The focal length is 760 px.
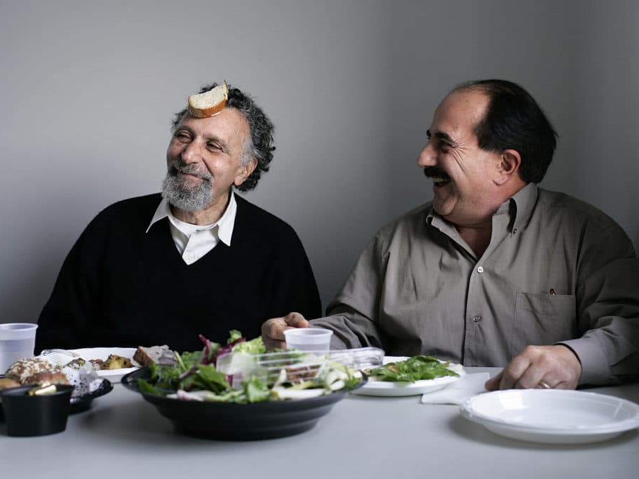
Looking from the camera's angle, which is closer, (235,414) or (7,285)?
(235,414)

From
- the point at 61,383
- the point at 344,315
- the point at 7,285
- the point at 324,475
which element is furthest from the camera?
the point at 7,285

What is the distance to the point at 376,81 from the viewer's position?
2966mm

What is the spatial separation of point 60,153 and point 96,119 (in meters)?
0.21

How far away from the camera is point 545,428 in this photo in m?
1.11

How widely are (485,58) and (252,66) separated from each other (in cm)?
92

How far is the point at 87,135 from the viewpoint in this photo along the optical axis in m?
3.14

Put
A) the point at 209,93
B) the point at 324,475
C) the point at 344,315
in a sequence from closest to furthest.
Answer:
the point at 324,475
the point at 344,315
the point at 209,93

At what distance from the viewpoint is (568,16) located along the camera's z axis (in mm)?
2803

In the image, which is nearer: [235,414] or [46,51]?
[235,414]

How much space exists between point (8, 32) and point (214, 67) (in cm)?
87

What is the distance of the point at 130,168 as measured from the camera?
314cm

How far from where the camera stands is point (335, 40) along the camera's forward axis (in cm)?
299

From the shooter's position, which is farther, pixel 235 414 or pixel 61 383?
pixel 61 383

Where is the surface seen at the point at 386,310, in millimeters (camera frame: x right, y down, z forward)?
(190, 205, 2179)

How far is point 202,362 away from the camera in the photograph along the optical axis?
123 centimetres

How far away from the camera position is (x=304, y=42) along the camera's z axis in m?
3.01

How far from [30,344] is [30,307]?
1.73m

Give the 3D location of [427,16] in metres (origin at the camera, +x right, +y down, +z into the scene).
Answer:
(0.41, -0.85, 2.90)

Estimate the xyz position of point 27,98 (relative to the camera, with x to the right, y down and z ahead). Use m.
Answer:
(-1.20, -0.58, 3.14)

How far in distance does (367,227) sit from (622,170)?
1056mm

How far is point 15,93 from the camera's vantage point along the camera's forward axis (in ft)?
10.3

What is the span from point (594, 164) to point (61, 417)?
1.99 meters
